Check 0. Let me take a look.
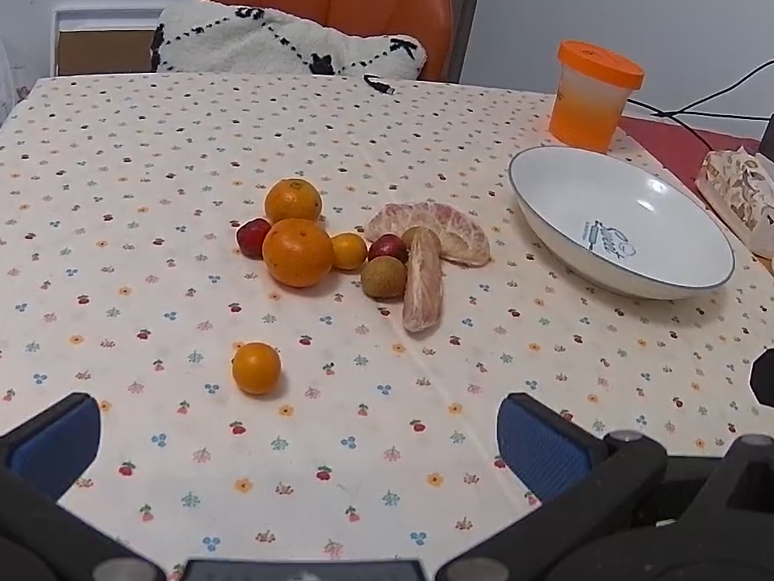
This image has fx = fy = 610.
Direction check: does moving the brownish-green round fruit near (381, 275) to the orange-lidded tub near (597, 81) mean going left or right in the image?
right

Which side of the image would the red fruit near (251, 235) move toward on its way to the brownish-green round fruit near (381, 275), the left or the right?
right

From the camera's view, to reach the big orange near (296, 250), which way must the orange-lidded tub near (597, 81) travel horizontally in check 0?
left

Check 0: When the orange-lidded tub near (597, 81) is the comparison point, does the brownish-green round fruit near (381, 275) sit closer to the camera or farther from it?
closer

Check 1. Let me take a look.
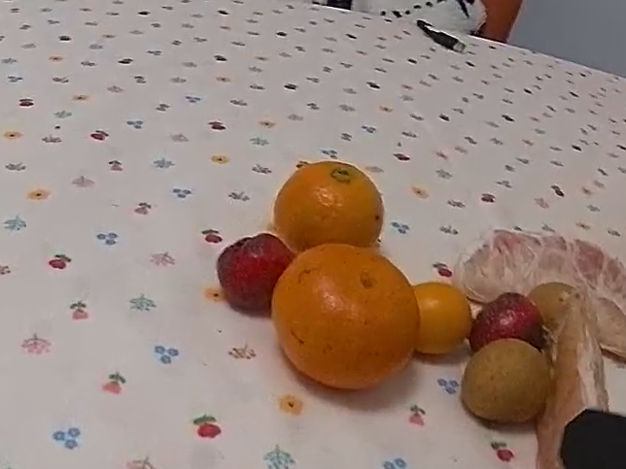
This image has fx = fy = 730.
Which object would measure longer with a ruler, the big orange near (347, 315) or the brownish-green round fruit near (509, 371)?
big orange

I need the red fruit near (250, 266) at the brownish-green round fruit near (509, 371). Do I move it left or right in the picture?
right

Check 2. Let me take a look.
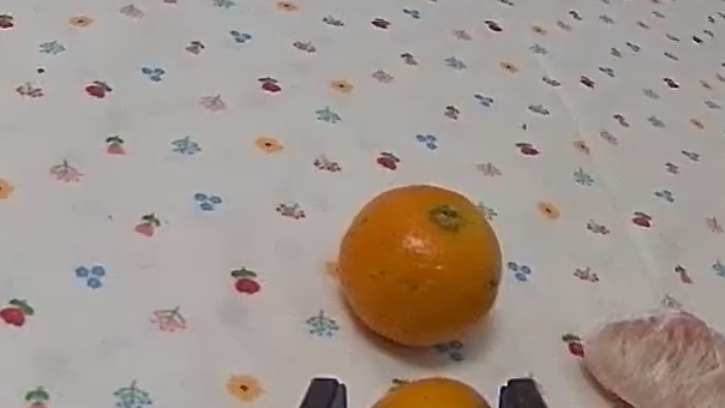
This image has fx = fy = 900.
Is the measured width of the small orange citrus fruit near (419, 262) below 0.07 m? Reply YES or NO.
YES.

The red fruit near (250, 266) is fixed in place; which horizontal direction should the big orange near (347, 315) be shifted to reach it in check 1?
left

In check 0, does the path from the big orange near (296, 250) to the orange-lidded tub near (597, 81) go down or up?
up

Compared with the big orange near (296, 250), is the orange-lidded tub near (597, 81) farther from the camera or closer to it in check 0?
farther

